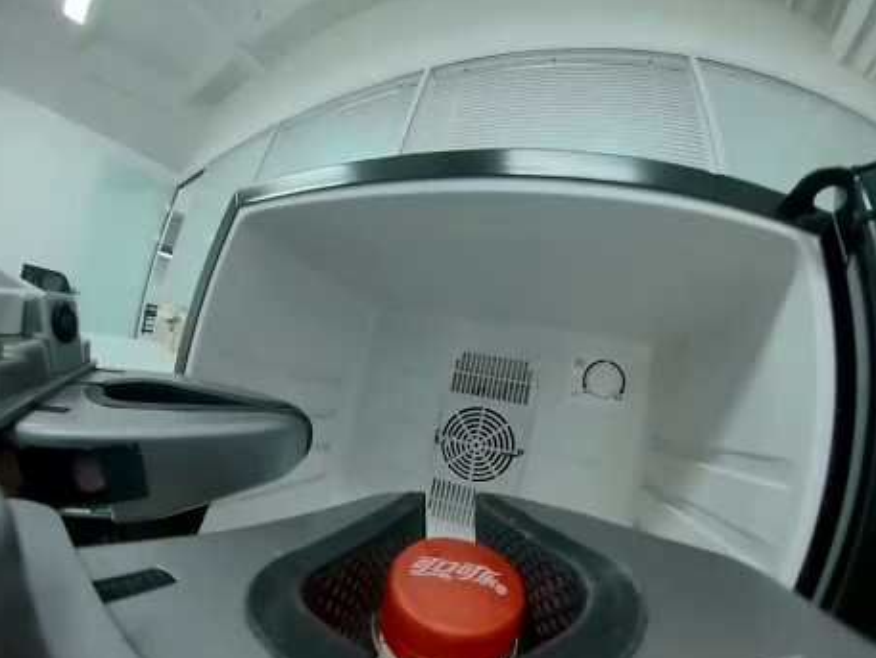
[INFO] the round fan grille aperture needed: 86 mm
